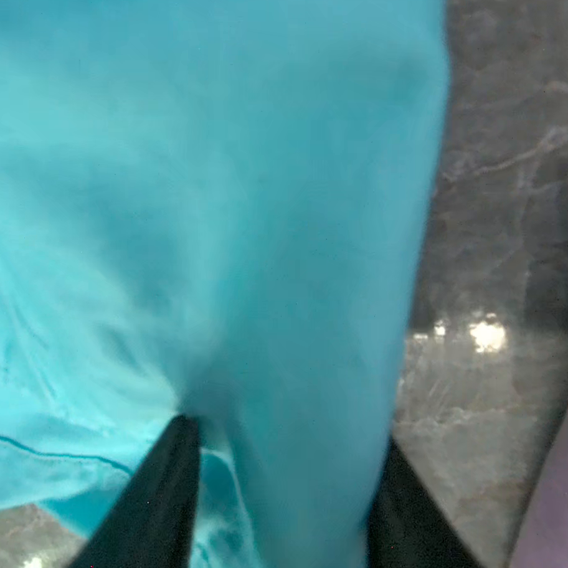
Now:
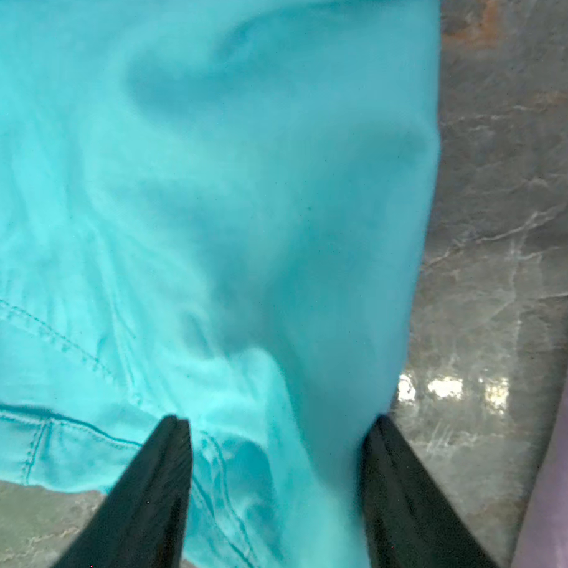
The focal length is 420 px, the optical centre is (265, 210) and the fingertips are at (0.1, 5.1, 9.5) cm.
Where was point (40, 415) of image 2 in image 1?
out of view
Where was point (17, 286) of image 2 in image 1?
out of view
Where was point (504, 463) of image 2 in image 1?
[505, 441]
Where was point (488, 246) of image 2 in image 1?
[489, 179]
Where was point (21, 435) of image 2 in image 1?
out of view
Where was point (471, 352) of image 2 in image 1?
[465, 314]
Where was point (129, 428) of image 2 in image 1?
[58, 440]
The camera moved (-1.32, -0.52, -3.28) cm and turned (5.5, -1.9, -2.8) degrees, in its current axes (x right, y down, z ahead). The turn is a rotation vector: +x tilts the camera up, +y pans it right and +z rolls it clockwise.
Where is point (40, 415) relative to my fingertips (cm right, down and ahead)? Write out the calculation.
In image 1: out of view, so can't triangulate
Depth by eye ≈ 17.7 cm
Right of the camera ≈ -9.5 cm
Down from the camera ≈ 8.1 cm
From the fingertips = (right, down, depth) - fingertips = (-9.5, 8.1, 17.7) - (0.1, 5.1, 9.5) = (-9.6, 3.0, 8.2) cm
If I closed now, would that point be between the fingertips? no
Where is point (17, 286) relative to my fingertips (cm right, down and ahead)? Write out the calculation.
In image 1: out of view, so can't triangulate
Depth by eye ≈ 15.7 cm
Right of the camera = (x - centre x) · depth / focal length = (17 - 265) · 15.7 / 420 = -9.3 cm
Down from the camera = (y - centre y) · depth / focal length = (286 - 210) · 15.7 / 420 = 2.8 cm
From the fingertips = (right, down, depth) - fingertips = (-9.3, 2.8, 15.7) - (0.1, 5.1, 9.5) = (-9.4, -2.3, 6.2) cm
If I closed now, would that point be between the fingertips? no
